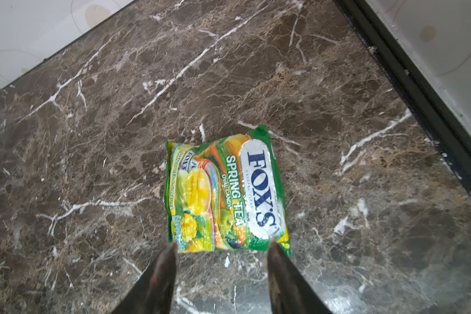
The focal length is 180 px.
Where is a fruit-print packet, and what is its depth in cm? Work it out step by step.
Position in the image: (224, 195)
Edges: (164, 201), (283, 189)
Apparent size = √((283 - 164)² + (201 - 189)²) = 120 px
Physical size ≈ 14.9 cm
Depth = focal length · physical size / apparent size = 180 · 14.9 / 120 = 22.4 cm
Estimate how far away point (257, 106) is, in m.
0.25
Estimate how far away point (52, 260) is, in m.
0.29
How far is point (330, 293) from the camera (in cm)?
19.1
